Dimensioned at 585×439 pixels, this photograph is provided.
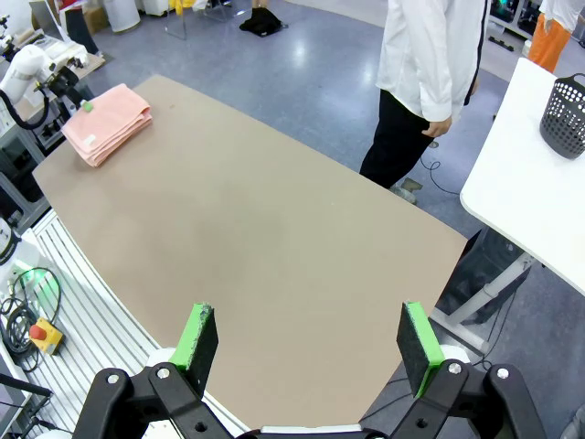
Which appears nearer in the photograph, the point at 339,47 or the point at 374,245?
the point at 374,245

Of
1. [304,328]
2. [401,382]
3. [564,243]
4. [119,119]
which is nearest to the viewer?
[304,328]

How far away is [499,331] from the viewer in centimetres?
138.9

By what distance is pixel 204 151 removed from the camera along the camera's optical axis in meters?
0.856

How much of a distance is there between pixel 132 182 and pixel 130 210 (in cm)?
9.6

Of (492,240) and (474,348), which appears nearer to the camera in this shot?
(492,240)

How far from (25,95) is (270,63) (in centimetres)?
196.8

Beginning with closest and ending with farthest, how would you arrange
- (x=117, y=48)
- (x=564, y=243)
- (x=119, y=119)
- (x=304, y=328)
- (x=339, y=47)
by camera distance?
(x=304, y=328) < (x=564, y=243) < (x=119, y=119) < (x=339, y=47) < (x=117, y=48)

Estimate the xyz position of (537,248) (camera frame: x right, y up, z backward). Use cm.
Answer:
(61.7, -6.3, -68.3)

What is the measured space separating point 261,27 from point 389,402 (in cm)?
325.2

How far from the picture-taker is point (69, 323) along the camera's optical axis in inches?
28.99

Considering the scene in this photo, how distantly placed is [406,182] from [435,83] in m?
1.169

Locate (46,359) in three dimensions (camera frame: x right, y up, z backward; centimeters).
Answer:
(-69.8, -38.1, -67.6)

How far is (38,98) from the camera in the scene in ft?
4.472

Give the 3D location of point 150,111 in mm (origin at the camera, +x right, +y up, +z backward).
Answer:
(-479, 371, -972)

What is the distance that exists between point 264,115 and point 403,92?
4.946 ft

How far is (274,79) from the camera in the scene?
2482 mm

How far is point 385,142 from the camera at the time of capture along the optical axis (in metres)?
1.084

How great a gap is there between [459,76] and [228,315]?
0.864m

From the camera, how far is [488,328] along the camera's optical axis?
1.404 metres

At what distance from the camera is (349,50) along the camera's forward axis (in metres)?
2.727

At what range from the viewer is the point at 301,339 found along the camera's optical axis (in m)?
0.591

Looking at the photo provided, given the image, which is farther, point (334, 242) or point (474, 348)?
point (474, 348)
